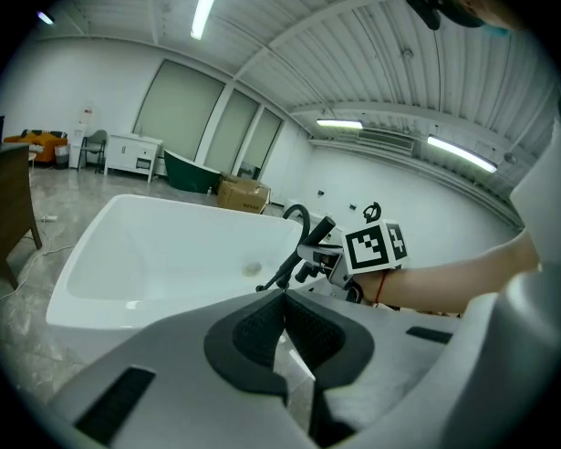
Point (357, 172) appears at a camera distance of 3.3 metres.
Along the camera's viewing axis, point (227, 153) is 3.2 metres out.
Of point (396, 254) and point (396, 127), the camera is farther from point (396, 127).
